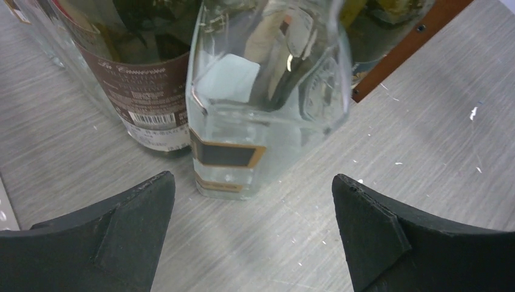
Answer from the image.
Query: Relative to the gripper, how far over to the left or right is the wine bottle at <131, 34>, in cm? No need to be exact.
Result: left 5 centimetres
